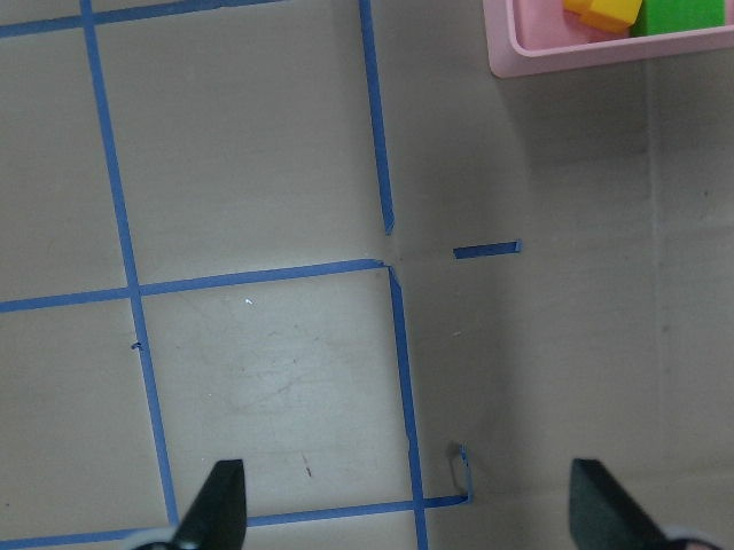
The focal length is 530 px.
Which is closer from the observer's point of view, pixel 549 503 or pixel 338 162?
pixel 338 162

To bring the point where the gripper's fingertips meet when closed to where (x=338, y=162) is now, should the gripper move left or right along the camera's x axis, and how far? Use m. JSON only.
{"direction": "left", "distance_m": 0.042}

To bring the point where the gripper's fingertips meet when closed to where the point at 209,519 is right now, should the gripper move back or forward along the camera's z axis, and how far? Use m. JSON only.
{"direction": "back", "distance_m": 0.045}

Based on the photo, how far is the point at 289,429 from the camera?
20.02 inches

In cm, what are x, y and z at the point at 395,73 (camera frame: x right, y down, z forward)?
(2.0, -17.6, 46.6)

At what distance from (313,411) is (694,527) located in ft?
1.288

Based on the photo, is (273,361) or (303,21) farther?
(273,361)

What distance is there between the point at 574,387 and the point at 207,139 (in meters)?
0.410

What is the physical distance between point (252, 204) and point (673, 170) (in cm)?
38.1

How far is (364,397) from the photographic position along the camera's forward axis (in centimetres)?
50.4

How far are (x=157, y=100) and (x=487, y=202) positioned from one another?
1.012 feet

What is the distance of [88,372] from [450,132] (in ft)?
1.327

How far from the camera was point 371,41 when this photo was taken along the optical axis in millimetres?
463

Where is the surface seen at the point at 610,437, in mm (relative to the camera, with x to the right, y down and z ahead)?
(229, 157, 508)

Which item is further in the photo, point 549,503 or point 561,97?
point 549,503

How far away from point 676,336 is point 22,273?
2.006 ft

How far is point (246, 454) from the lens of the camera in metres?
0.512

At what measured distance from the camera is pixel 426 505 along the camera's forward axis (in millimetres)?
518

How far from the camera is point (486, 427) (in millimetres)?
507

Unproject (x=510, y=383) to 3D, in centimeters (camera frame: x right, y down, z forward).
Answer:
(13.1, 10.3, 50.2)

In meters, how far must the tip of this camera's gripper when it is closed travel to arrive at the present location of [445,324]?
0.339

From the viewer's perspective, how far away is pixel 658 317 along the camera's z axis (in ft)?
1.619

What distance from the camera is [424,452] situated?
1.675 feet

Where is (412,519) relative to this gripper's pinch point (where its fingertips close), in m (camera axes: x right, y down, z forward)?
(0.028, 0.183, 0.360)

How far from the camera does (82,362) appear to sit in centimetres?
50.1
